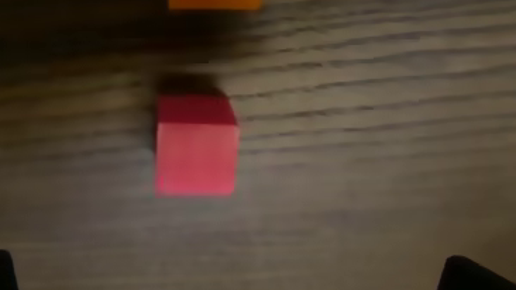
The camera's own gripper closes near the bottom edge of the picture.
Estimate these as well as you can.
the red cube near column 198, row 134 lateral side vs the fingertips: Left.
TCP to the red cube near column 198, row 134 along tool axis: 5.5cm.
